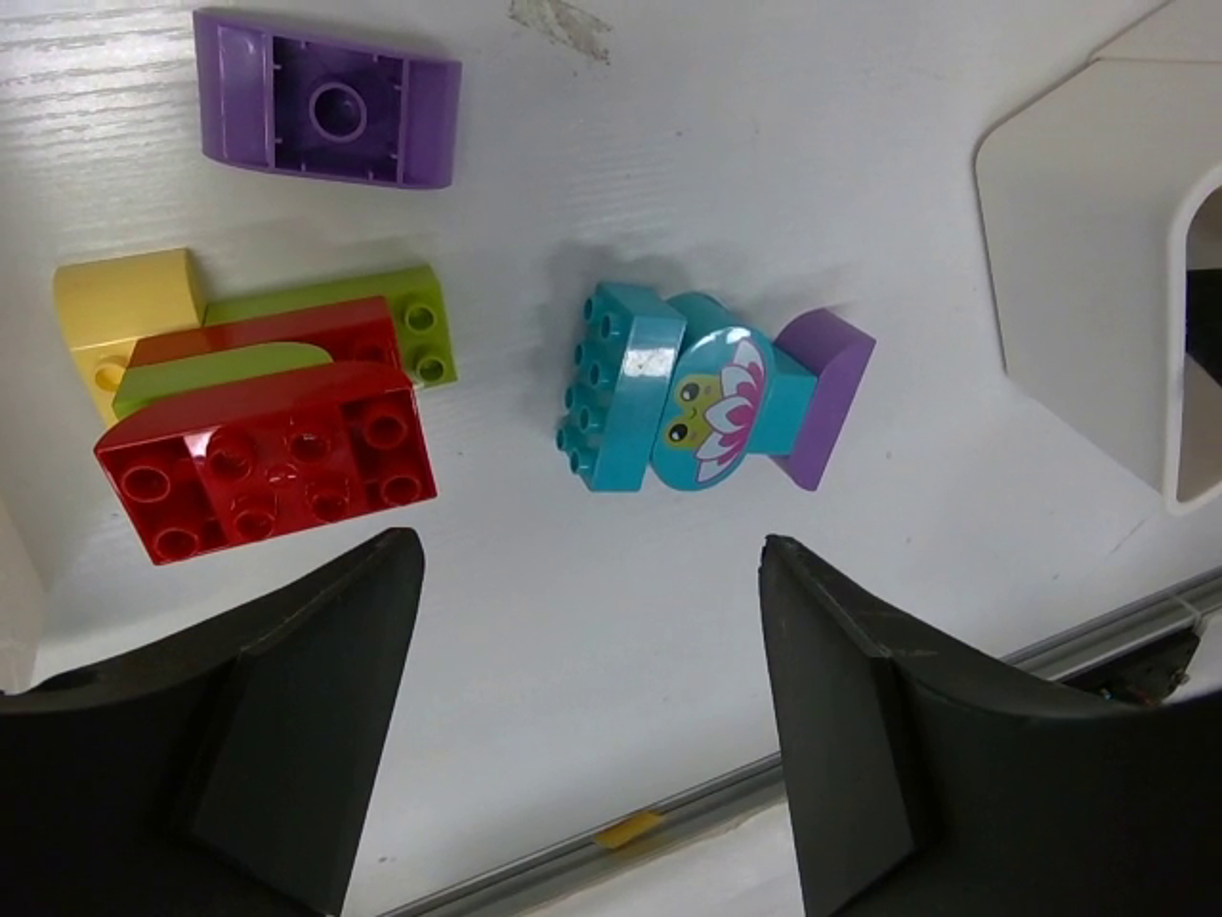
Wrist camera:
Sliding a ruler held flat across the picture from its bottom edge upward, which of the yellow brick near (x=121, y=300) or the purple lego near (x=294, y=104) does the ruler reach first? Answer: the yellow brick
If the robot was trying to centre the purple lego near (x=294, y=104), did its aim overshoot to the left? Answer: no
